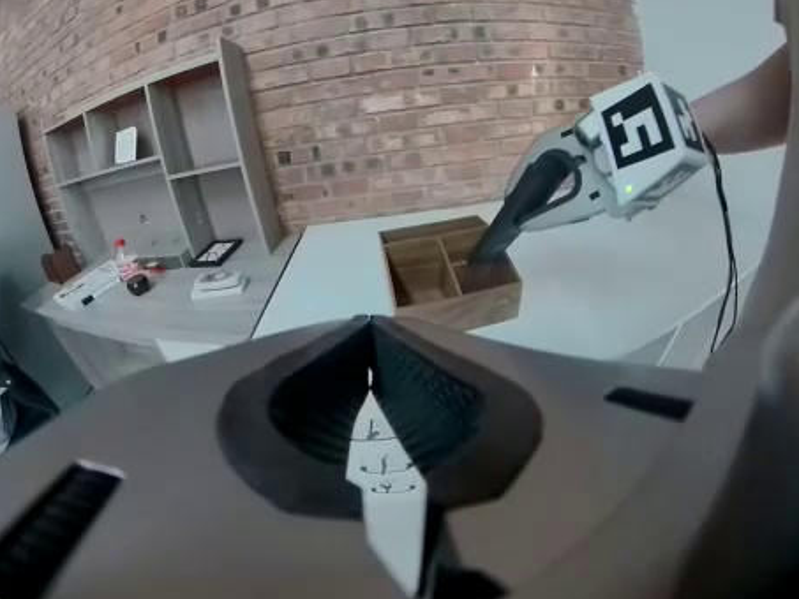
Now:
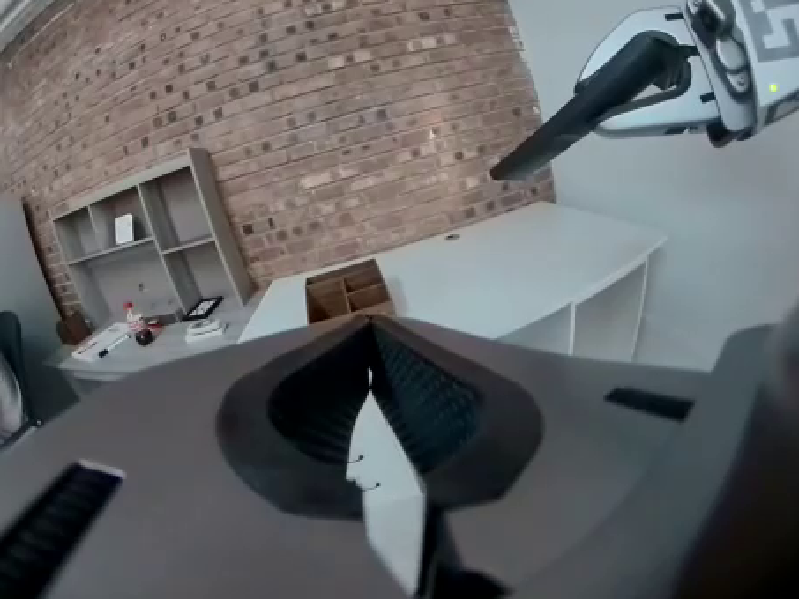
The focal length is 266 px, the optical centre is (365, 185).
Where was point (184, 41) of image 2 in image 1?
out of view
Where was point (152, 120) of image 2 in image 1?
[174, 9]
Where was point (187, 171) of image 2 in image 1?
[214, 72]
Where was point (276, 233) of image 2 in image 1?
[320, 166]
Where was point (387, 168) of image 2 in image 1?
[475, 102]
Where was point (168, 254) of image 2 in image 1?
[177, 180]
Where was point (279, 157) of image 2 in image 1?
[338, 67]
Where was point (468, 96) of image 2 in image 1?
[578, 36]
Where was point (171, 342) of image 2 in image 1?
[172, 297]
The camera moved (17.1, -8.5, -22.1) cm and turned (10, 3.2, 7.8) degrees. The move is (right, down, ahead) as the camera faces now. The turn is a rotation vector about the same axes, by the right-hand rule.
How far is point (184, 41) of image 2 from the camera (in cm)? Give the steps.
Match in image 1: out of view, so can't triangulate
Estimated depth ≈ 89.2 cm
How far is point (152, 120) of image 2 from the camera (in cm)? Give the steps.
Match in image 1: (174, 9)
Lens distortion: too large to triangulate
Estimated depth ≈ 91.8 cm
